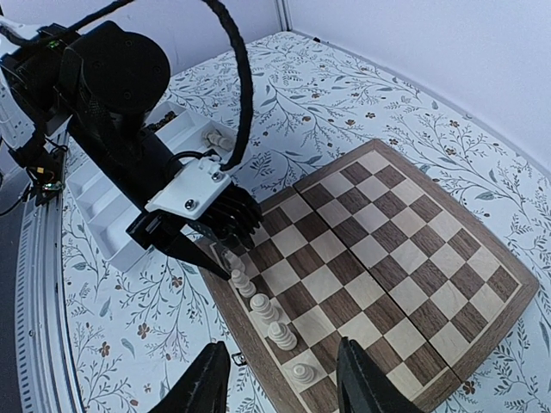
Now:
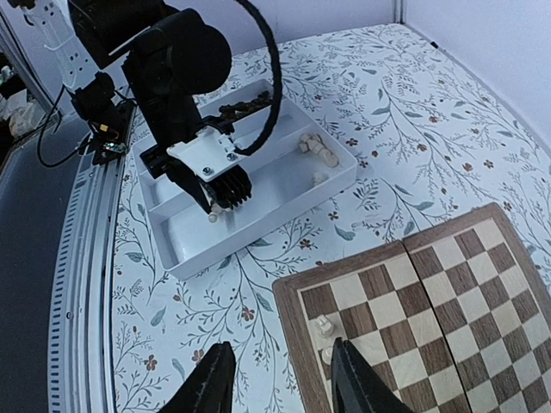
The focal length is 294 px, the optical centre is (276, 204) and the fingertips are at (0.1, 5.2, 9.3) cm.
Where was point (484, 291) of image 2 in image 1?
[378, 205]
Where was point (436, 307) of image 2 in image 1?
[334, 227]
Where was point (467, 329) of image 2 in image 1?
[370, 239]
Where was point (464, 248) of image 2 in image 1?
[351, 177]
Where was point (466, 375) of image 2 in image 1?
[382, 277]
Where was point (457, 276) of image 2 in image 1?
[349, 199]
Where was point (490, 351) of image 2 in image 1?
[400, 252]
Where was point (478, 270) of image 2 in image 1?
[368, 191]
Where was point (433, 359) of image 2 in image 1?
[343, 270]
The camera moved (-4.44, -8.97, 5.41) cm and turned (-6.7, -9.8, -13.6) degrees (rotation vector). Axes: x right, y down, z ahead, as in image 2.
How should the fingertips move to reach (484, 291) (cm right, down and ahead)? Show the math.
Match in image 1: (378, 205)
Lens distortion: too large to triangulate
Estimated depth ≈ 23.9 cm
Right of the camera ≈ 21.2 cm
Down from the camera ≈ 8.9 cm
From the fingertips = (right, down, depth) - fingertips = (21.2, 8.9, 23.9) - (0.1, 5.2, 9.3) = (21.1, 3.7, 14.6) cm
Is that point where the fingertips would close? no
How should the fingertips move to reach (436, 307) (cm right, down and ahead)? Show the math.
Match in image 1: (334, 227)
Lens distortion: too large to triangulate
Estimated depth ≈ 24.4 cm
Right of the camera ≈ 15.4 cm
Down from the camera ≈ 10.0 cm
From the fingertips = (right, down, depth) - fingertips = (15.4, 10.0, 24.4) - (0.1, 5.2, 9.3) = (15.3, 4.8, 15.1) cm
Is that point where the fingertips would close? no
